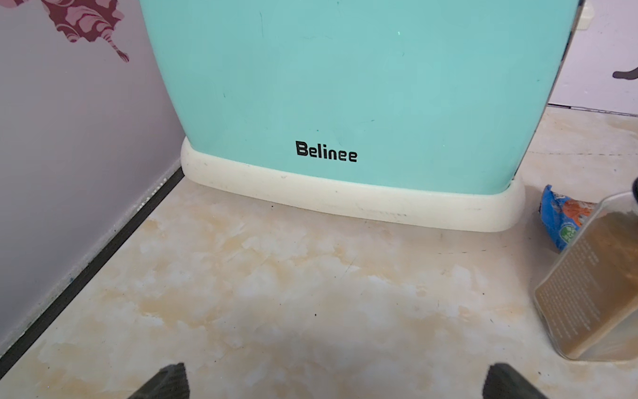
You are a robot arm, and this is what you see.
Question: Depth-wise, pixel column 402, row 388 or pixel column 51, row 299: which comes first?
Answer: Pixel column 402, row 388 is closest.

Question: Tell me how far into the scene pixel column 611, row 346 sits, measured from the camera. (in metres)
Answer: Close to 0.154 metres.

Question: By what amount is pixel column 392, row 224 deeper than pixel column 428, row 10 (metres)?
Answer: It's 0.093 metres farther away.

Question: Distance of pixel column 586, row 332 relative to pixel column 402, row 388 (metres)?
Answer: My estimate is 0.096 metres.

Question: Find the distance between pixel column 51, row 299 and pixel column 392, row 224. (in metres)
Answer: Best guess: 0.279 metres.

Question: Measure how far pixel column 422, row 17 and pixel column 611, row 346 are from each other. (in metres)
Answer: It comes to 0.182 metres.

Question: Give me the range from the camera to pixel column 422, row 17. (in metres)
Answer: 0.149 metres or so.

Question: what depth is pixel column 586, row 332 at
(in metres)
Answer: Around 0.152 metres.

